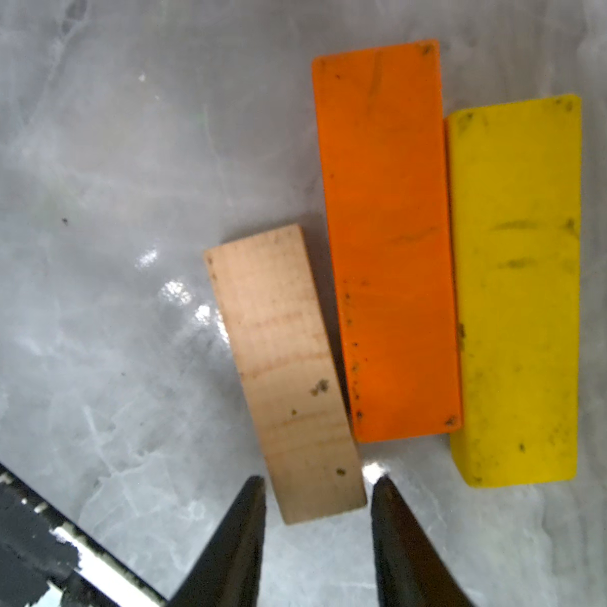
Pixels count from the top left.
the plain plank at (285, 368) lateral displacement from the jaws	0.009 m left
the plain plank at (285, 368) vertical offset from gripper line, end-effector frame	0.034 m up
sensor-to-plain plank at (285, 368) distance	0.088 m
